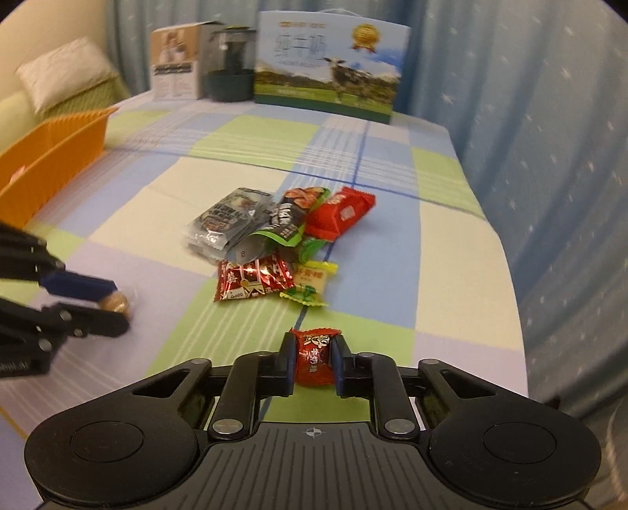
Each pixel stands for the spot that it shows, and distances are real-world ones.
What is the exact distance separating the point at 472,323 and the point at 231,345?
0.560ft

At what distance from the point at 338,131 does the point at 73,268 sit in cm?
40.8

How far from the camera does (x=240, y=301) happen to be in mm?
193

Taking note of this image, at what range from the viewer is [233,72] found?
1.591 ft

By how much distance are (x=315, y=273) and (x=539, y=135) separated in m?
0.660

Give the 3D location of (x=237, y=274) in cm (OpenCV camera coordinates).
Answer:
(-5.1, 0.2, 19.5)

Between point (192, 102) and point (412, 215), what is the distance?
0.530m

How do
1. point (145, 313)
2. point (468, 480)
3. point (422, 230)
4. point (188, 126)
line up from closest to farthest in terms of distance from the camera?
point (468, 480) < point (145, 313) < point (422, 230) < point (188, 126)

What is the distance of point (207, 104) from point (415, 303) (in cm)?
55.4

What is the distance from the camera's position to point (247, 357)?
0.309 feet

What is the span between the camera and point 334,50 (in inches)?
16.35

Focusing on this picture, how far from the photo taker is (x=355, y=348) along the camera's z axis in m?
0.176

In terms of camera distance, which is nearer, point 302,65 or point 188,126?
point 188,126

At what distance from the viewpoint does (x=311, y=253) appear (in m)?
0.208

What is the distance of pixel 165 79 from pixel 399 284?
0.663 m

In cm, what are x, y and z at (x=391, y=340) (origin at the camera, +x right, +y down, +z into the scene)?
(5.1, 4.4, 18.3)

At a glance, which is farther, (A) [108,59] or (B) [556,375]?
(A) [108,59]

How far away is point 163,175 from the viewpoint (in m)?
0.298

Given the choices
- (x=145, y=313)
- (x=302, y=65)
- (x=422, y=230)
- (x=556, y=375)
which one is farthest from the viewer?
(x=556, y=375)

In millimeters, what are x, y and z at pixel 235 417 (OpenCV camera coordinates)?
(-18, 33, 60)

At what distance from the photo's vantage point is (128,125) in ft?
1.380

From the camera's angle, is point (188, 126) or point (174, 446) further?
point (188, 126)

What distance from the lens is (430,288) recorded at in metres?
0.217
